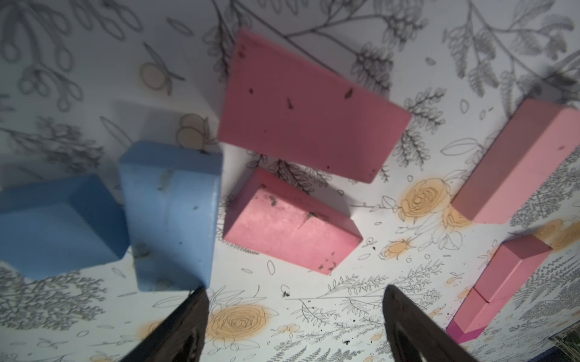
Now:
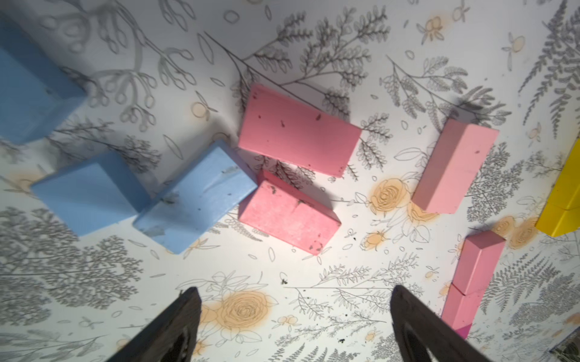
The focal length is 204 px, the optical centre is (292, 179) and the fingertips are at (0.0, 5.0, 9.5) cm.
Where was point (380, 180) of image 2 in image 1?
[417, 180]
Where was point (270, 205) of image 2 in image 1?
[267, 221]
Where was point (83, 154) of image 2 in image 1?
out of view
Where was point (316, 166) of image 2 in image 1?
[337, 169]
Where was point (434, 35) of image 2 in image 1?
out of view
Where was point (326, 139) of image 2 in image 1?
[356, 128]
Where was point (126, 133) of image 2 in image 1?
[37, 113]
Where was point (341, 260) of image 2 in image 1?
[355, 270]
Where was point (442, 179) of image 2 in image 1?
[502, 184]
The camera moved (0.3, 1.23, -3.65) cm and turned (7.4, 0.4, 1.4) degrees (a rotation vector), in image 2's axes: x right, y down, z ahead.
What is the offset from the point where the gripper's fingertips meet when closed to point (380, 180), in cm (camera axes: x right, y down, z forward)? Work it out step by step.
In image 1: (417, 180)
Lens distortion: small
Corrected for the turn = (417, 180) rotated by (-7.4, -0.4, -1.4) degrees = (416, 203)
Disparity in x = 416 - 380 = 36 px
Pixels from centre = 416 - 292 = 124 px
Depth = (focal length * move right - pixels from centre * move ahead) / disparity = (204 * 0.3 - 124 * (-3.65)) / 36 = (61.2 - (-452.6)) / 36 = 513.8 / 36 = 14.3 cm
Right of the camera = (x - centre x) * depth / focal length = (380 - 292) * 14.3 / 204 = 6.2 cm
Down from the camera = (y - centre y) * depth / focal length = (180 - 179) * 14.3 / 204 = 0.1 cm
From the fingertips = (right, down, depth) - fingertips = (6.2, 0.1, 14.3) - (0.0, 5.0, 9.5) = (6.2, -4.9, 4.8) cm
If I closed now, would that point be between the fingertips? no
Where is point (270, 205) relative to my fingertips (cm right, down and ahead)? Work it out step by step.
In image 1: (267, 221)
Lens distortion: small
Corrected for the turn = (267, 221) rotated by (-7.4, -0.4, -1.4) degrees = (266, 250)
Disparity in y = 250 - 205 = 45 px
Pixels from centre = 250 - 179 = 71 px
Depth = (focal length * move down - pixels from centre * move ahead) / disparity = (204 * 1.23 - 71 * (-3.65)) / 45 = (250.92 - (-259.15)) / 45 = 510.07 / 45 = 11.3 cm
Right of the camera = (x - centre x) * depth / focal length = (270 - 292) * 11.3 / 204 = -1.2 cm
Down from the camera = (y - centre y) * depth / focal length = (205 - 179) * 11.3 / 204 = 1.4 cm
From the fingertips = (right, down, depth) - fingertips = (-1.2, 1.4, 11.3) - (0.0, 5.0, 9.5) = (-1.2, -3.6, 1.8) cm
If I closed now, would that point be between the fingertips? no
